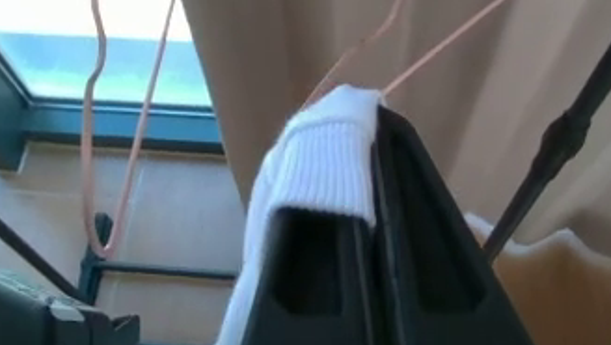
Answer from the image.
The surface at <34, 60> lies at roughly 138.2 cm from the camera.
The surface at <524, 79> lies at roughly 86.8 cm from the camera.
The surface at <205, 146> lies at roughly 145.4 cm from the camera.
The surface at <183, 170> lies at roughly 147.6 cm from the camera.
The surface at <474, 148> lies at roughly 103.2 cm from the camera.
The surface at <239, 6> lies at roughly 79.2 cm from the camera.
